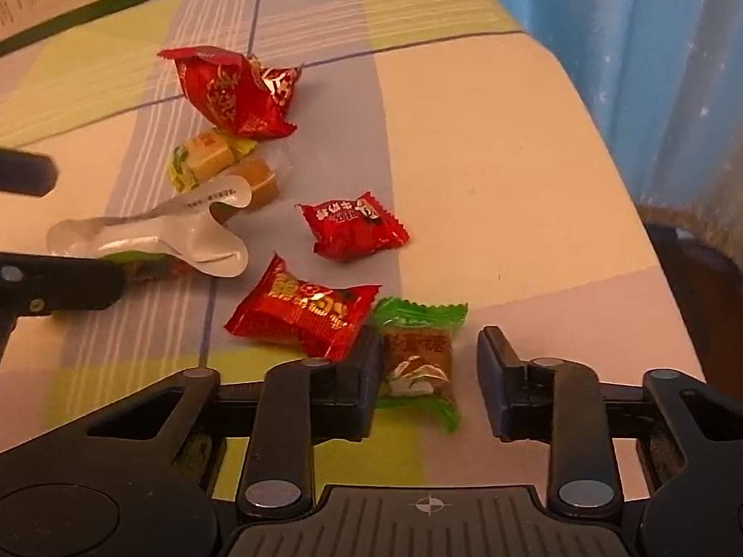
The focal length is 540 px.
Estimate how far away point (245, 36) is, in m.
0.335
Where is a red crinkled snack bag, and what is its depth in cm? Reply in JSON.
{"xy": [221, 82], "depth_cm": 22.5}
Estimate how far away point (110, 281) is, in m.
0.185
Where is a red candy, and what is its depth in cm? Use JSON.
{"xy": [348, 230], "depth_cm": 19.8}
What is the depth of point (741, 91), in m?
0.791
